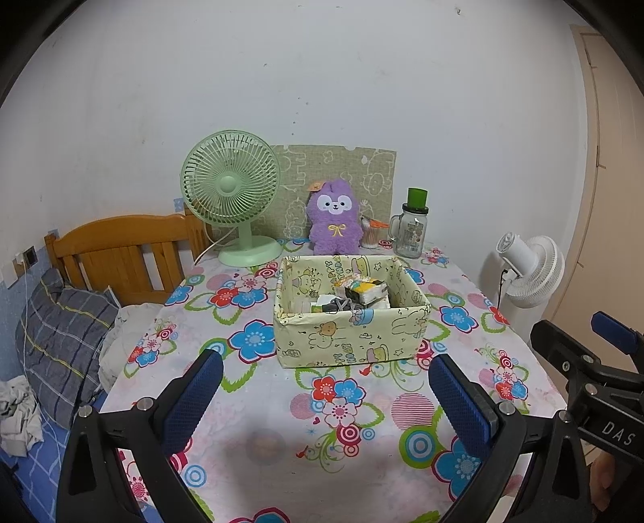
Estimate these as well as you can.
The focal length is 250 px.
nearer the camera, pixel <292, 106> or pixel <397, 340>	pixel <397, 340>
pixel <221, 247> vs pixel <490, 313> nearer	pixel <490, 313>
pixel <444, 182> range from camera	70 cm
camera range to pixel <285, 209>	72 cm
